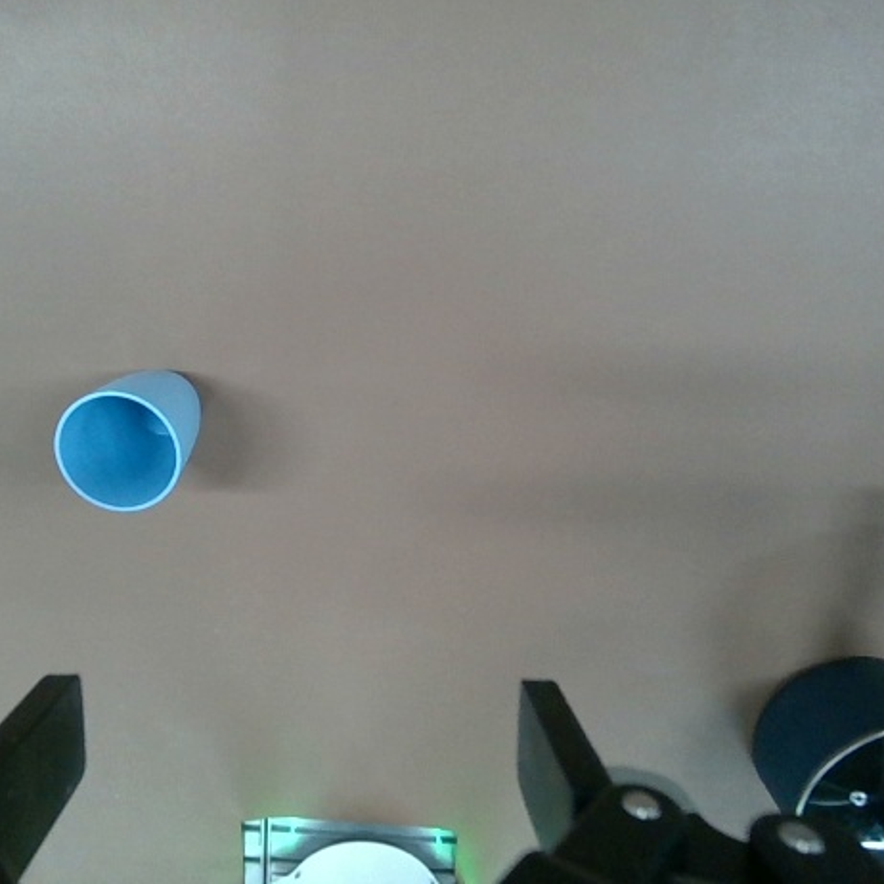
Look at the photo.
Per the wrist feed, pointing the jaws at the sky blue cup at (125, 439) needs a move up.
For alignment with the sky blue cup at (125, 439), the direction of travel is left.
The along-axis distance from the fingertips to the sky blue cup at (125, 439) works out to 36.1 cm.
